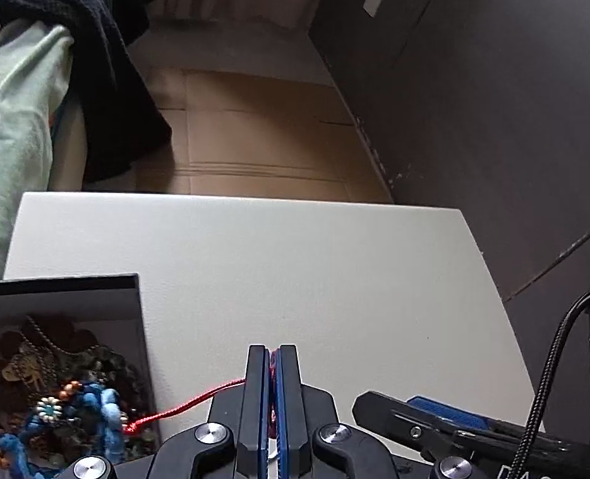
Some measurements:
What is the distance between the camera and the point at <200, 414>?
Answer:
~21.7 cm.
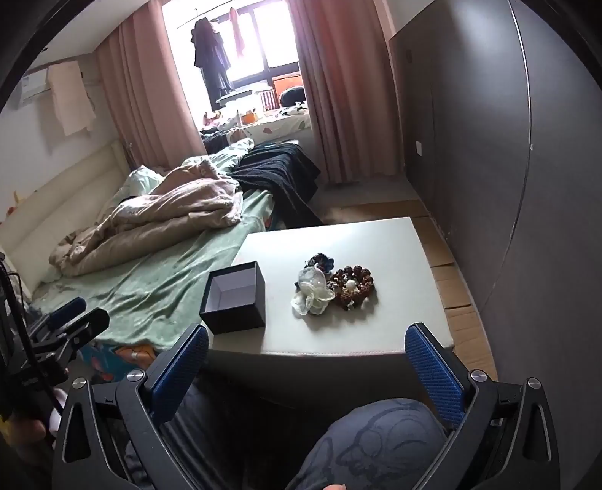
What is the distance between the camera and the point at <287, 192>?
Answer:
~103.0 cm.
